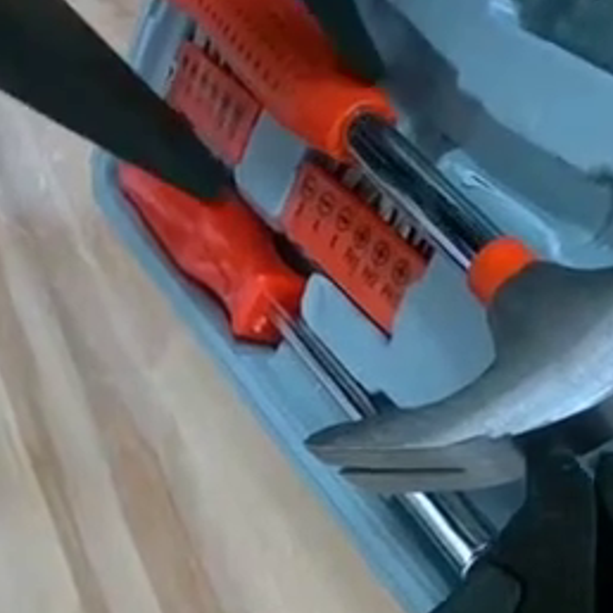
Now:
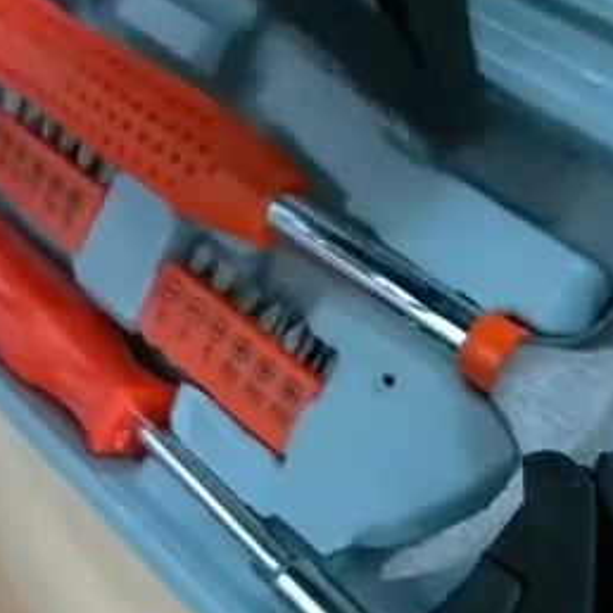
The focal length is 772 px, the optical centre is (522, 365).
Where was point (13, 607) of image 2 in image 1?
[210, 607]
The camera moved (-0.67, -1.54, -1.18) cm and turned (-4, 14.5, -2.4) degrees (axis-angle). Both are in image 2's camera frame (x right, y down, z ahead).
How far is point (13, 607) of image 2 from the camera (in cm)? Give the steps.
Same point in image 1: (210, 607)
Lens distortion: too large to triangulate
Depth by eye ≈ 20.6 cm
